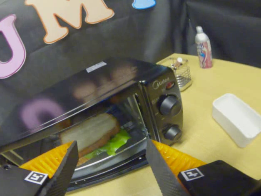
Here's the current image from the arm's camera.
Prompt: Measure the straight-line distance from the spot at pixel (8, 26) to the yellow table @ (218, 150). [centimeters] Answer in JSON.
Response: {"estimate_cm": 86.9}

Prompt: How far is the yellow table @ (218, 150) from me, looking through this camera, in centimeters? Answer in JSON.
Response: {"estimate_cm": 22.2}

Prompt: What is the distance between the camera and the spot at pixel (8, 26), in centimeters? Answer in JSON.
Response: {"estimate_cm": 32.7}

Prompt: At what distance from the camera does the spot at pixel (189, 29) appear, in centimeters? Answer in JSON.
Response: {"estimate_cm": 81.3}

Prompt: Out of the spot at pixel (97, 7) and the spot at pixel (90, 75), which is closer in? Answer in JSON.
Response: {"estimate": "spot at pixel (90, 75)"}

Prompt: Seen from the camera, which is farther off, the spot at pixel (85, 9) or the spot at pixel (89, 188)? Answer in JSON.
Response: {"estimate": "spot at pixel (85, 9)"}

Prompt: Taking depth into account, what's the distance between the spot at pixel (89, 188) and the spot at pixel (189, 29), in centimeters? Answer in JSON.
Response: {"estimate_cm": 111.5}

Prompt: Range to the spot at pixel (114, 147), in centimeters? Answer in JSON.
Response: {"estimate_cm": 21.0}

